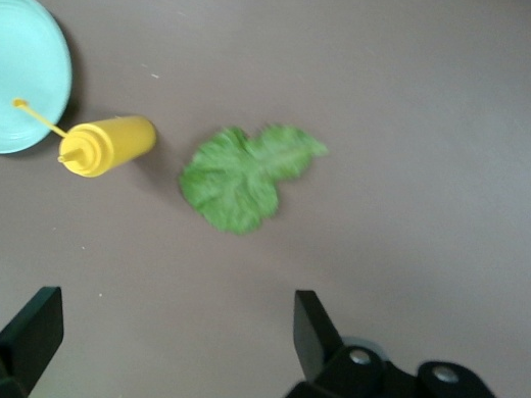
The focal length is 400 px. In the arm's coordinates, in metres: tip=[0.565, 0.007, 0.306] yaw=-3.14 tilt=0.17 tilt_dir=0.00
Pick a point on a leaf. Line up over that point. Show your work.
Leaf: pixel (233, 172)
Spot straight below the gripper: (240, 176)
Error right in the image ~ -0.008 m
Error up in the image ~ 0.004 m
Image right, in the arm's axes = (cos(yaw), sin(yaw)) = (cos(-3.14), sin(-3.14)) = (-1.000, -0.002)
Image up, in the arm's axes = (-sin(yaw), cos(yaw)) = (0.002, -1.000)
Move = error right * image right + error up * image up = -0.008 * (-1.000, -0.002) + 0.004 * (0.002, -1.000) = (0.008, -0.004) m
Goal = tip + move = (0.565, 0.007) + (0.008, -0.004) = (0.573, 0.003) m
Length of the move = sqrt(0.008**2 + (-0.004)**2) = 0.009 m
Lined up already (within 0.02 m)? 0.009 < 0.02, so yes
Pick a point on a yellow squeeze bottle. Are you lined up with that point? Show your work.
Yellow squeeze bottle: pixel (93, 147)
Spot straight below the gripper: (240, 176)
Error right in the image ~ -0.113 m
Error up in the image ~ 0.047 m
Image right, in the arm's axes = (cos(yaw), sin(yaw)) = (cos(-3.14), sin(-3.14)) = (-1.000, -0.002)
Image up, in the arm's axes = (-sin(yaw), cos(yaw)) = (0.002, -1.000)
Move = error right * image right + error up * image up = -0.113 * (-1.000, -0.002) + 0.047 * (0.002, -1.000) = (0.113, -0.047) m
Goal = tip + move = (0.565, 0.007) + (0.113, -0.047) = (0.678, -0.040) m
Length of the move = sqrt(0.113**2 + (-0.047)**2) = 0.122 m
Lined up (within 0.02 m)? 0.122 >= 0.02, so no
